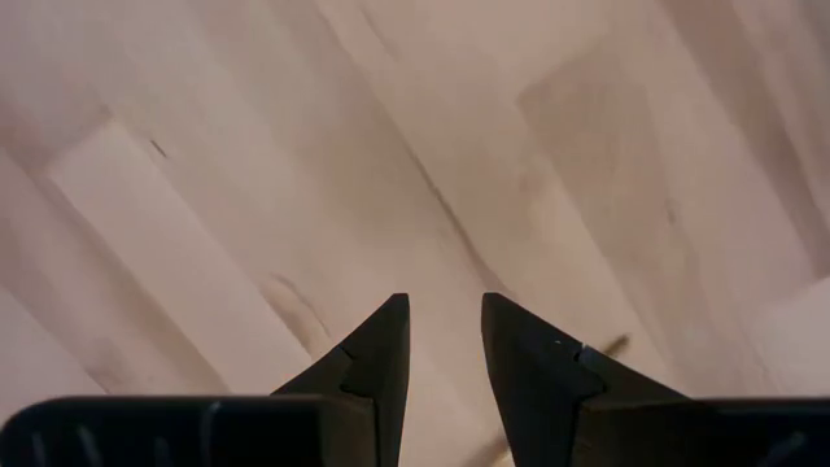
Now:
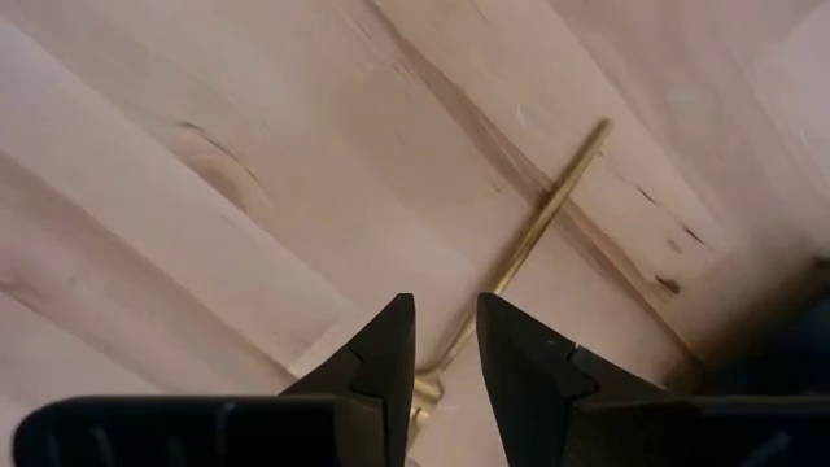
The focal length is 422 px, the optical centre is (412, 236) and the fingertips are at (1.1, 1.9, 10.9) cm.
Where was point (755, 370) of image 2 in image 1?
out of view
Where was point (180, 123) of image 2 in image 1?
[276, 277]
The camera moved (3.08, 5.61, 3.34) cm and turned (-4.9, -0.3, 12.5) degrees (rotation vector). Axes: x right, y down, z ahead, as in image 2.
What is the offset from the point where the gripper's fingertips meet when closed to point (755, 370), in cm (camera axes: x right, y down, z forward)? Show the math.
Same point in image 1: out of view, so can't triangulate
Depth ~ 19.7 cm
Right of the camera ~ 16.3 cm
Down from the camera ~ 6.4 cm
From the fingertips = (right, down, depth) - fingertips = (16.3, 6.4, 19.7) - (1.1, 1.9, 10.9) = (15.2, 4.5, 8.8) cm
Between the fingers? no
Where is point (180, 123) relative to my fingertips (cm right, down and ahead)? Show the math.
Same point in image 1: (276, 277)
Lens distortion: small
Without the rotation = (276, 277) rotated by (4.9, 0.3, -12.5) degrees = (288, 269)
Parallax in y = 269 - 123 = 146 px
Pixels from centre = 269 - 236 = 33 px
Depth = (focal length * move down - pixels from centre * move ahead) / parallax = (422 * 5.61 - 33 * 3.34) / 146 = (2367.42 - 110.22) / 146 = 2257.2 / 146 = 15.5 cm
Right of the camera = (x - centre x) * depth / focal length = (180 - 412) * 15.5 / 422 = -8.5 cm
Down from the camera = (y - centre y) * depth / focal length = (123 - 236) * 15.5 / 422 = -4.2 cm
From the fingertips = (right, down, depth) - fingertips = (-8.5, -4.2, 15.5) - (1.1, 1.9, 10.9) = (-9.6, -6.1, 4.6) cm
Between the fingers? no
